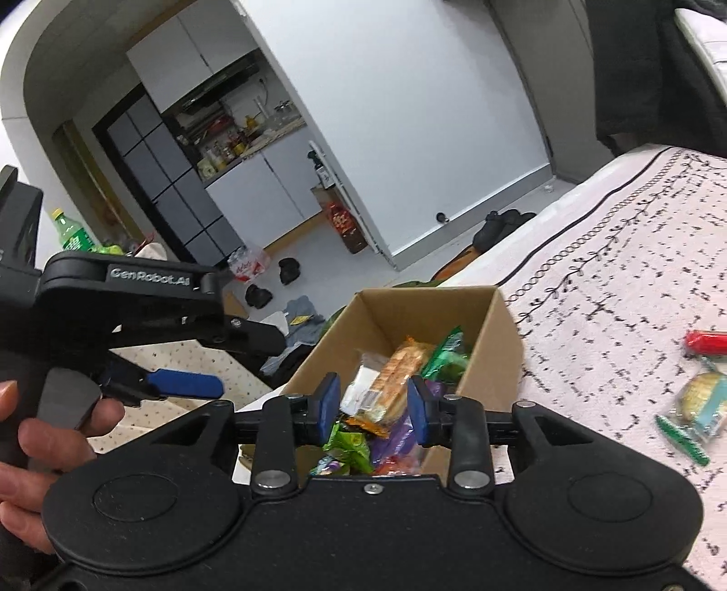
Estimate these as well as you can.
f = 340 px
Which of pixel (348, 113) and pixel (272, 90) is at the greater distance from the camera? Reply in plain English.
=> Pixel (272, 90) is the more distant one.
What's the distance from my viewpoint to pixel (279, 318)? In cm, please. Round it. Reply in plain English.
=> Estimated at 159 centimetres.
Which has the lower depth value, pixel (470, 218) or pixel (132, 145)? Reply in plain English.
=> Should be pixel (470, 218).
Could you estimate how far pixel (527, 430) is from the camera? In cm, please. Round it. Reply in plain English.
=> Around 7 centimetres.
Depth estimate for pixel (310, 428), please. In cm, please. Round it. Reply in plain English.
=> The camera is 9 centimetres from pixel (310, 428).
How far is pixel (279, 318) from pixel (310, 428)? In cm, please. Round it. Reply in plain English.
=> 157 centimetres
Straight-line distance, pixel (132, 145) to pixel (527, 430)? In cm, please. Round it. Reply in plain English.
=> 334 centimetres or so.
